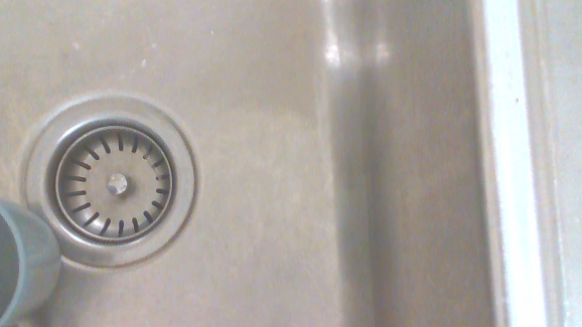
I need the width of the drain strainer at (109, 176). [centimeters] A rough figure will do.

roughly 11 cm

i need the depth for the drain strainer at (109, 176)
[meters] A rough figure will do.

roughly 0.42 m

